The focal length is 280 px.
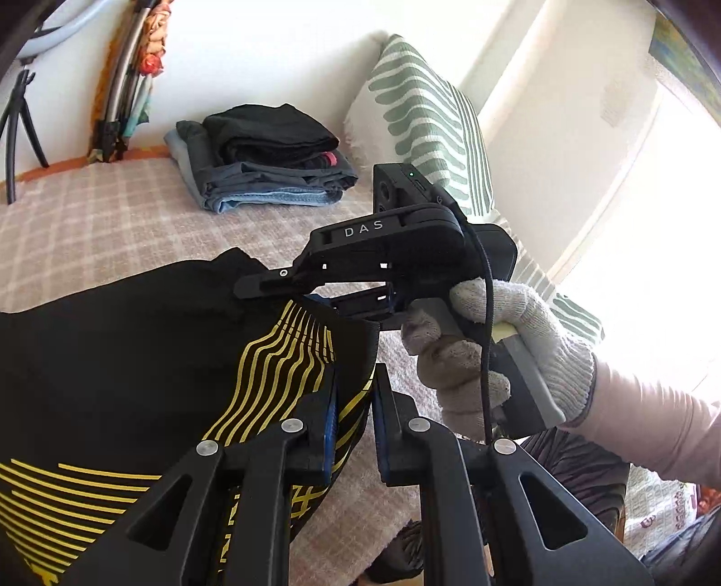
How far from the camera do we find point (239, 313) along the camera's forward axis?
180 mm

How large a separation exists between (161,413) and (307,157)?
13.58 inches

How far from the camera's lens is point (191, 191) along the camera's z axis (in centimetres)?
29.0

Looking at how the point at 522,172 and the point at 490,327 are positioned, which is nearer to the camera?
the point at 490,327

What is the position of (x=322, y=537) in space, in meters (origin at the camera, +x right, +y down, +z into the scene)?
(-0.021, 0.140, 0.113)

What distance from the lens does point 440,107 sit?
58.4cm

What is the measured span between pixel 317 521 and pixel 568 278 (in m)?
1.57

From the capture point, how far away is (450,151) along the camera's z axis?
631 millimetres

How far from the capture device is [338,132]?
693mm

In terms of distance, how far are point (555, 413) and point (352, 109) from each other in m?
0.71

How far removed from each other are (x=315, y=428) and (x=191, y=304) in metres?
0.14

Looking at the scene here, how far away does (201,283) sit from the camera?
18.5cm

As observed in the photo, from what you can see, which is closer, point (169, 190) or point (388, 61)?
point (169, 190)

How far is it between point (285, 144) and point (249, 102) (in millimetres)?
305

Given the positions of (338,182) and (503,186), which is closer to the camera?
(338,182)

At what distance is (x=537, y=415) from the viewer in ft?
0.41

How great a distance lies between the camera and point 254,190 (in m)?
0.30

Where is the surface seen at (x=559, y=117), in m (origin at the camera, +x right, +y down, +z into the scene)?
(0.950, -0.844, 0.873)

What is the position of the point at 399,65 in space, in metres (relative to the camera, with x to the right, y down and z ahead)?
(0.096, -0.555, 0.508)

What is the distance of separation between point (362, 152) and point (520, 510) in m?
0.67

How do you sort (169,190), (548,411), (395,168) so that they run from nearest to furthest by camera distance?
(548,411), (395,168), (169,190)

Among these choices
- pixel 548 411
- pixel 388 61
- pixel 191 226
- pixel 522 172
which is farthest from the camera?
pixel 522 172

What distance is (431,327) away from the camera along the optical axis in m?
0.16
